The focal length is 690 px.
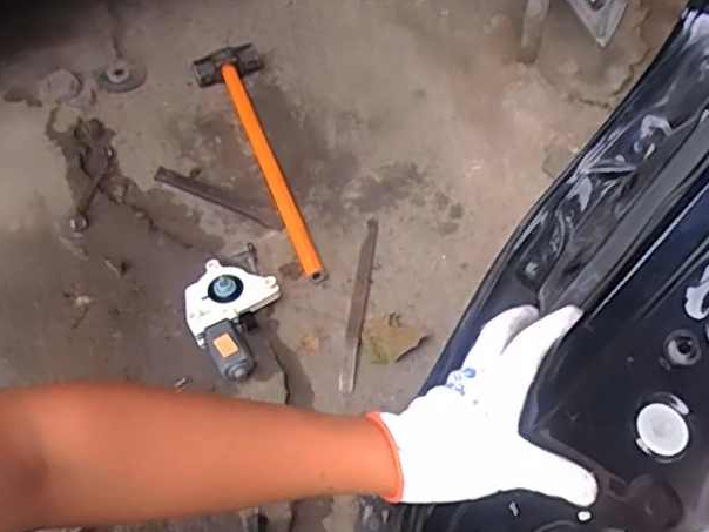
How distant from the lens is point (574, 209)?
550mm

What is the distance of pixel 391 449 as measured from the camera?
0.448 metres

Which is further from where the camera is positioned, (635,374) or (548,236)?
(548,236)

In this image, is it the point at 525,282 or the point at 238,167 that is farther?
the point at 238,167

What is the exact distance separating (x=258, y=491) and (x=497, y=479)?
6.58 inches

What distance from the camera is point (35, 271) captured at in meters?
0.924

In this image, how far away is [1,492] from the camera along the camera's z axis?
1.101 feet

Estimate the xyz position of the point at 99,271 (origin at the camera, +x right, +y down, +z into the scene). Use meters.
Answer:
(-0.339, 0.009, 0.921)

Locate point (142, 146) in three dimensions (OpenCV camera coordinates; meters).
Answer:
(-0.313, -0.176, 1.035)

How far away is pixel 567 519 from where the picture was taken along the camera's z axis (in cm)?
47.7

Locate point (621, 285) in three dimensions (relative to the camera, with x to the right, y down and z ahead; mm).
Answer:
(169, 13, 439)

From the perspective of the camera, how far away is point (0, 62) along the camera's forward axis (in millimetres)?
1034

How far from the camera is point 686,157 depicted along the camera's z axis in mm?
444

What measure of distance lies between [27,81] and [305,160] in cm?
44.2

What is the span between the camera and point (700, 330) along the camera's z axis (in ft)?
1.319

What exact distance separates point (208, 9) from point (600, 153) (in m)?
0.750

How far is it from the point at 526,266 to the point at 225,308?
0.415 m

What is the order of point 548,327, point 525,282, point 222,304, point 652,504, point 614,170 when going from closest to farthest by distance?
point 652,504 → point 548,327 → point 614,170 → point 525,282 → point 222,304

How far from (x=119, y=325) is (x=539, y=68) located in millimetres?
683

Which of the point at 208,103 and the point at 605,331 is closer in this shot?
the point at 605,331

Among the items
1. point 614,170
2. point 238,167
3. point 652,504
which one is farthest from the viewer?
point 238,167

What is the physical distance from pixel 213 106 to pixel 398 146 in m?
0.292

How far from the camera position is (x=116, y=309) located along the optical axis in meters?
0.903
